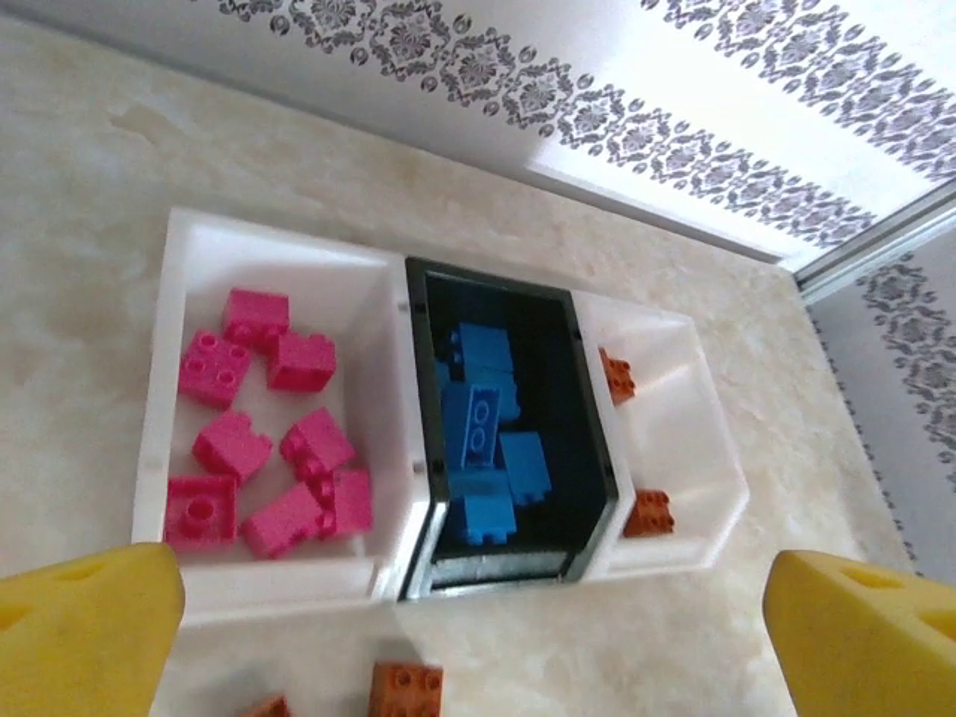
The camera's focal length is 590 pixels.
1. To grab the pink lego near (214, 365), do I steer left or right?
left
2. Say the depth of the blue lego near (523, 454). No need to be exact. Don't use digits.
thirty-seven centimetres
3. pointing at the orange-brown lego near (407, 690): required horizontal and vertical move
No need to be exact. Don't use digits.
three centimetres to the left; twenty centimetres down
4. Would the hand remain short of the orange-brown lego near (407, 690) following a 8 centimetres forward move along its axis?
yep
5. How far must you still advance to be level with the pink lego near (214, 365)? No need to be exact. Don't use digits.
twenty-one centimetres
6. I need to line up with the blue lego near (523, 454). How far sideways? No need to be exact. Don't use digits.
three centimetres to the right
